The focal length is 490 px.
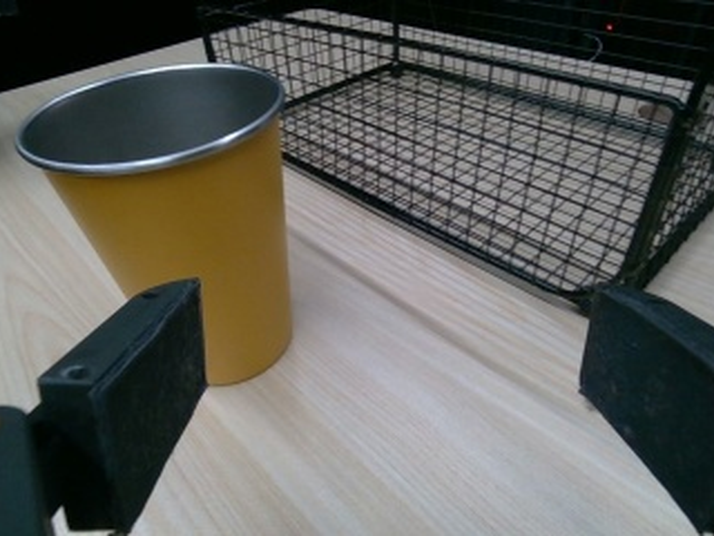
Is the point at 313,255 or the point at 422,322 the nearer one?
the point at 422,322

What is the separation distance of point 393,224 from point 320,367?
0.113 meters

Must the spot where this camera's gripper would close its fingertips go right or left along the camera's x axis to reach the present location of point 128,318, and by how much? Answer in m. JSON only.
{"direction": "left", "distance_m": 0.043}

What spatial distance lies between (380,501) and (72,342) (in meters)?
0.165

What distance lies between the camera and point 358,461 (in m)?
0.180

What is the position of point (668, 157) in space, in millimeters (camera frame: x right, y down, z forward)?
(106, -38, 167)

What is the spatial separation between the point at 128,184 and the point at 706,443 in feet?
0.445

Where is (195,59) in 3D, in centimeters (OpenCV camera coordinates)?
(-19.4, -24.9, 57.3)

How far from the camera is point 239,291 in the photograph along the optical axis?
17.5 centimetres

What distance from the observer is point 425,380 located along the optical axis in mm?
207

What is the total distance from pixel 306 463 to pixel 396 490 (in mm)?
34

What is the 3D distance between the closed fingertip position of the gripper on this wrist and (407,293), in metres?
0.137

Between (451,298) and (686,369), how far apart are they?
0.567ft

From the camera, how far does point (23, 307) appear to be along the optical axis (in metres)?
0.251

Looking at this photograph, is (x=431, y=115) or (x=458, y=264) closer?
(x=458, y=264)

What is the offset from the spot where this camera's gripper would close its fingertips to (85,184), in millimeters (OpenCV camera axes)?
(-81, -29, 18)

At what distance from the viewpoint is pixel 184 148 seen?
20.6 cm

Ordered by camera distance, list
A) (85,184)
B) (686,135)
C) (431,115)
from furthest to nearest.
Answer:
(431,115) → (686,135) → (85,184)

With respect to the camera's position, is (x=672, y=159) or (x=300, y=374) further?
(x=300, y=374)

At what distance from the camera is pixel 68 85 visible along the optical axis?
0.521 m

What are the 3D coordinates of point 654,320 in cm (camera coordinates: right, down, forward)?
(4.8, 0.8, 7.9)

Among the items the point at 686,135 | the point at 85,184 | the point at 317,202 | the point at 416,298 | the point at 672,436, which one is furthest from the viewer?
the point at 317,202

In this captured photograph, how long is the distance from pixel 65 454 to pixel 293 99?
437 mm

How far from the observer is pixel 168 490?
0.573 feet

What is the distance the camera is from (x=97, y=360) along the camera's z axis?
0.063 meters

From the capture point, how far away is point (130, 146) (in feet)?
0.640

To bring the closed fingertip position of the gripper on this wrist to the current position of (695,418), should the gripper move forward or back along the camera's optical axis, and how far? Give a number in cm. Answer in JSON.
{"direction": "back", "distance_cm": 4.2}
